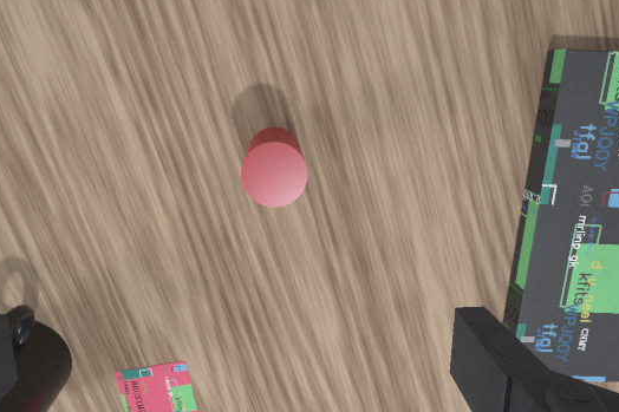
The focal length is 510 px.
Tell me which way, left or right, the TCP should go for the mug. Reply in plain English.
Looks like left.
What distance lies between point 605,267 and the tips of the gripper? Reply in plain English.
Roughly 0.321m.
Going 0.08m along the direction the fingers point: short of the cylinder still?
yes
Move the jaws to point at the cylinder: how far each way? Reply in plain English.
Just 0.009m right and 0.007m up.
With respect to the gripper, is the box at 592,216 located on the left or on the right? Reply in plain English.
From what I can see, right.
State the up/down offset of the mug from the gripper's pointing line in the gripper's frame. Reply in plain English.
I'd say 0.129m down.
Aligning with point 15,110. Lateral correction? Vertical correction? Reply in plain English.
Shift it 0.159m left and 0.033m up.
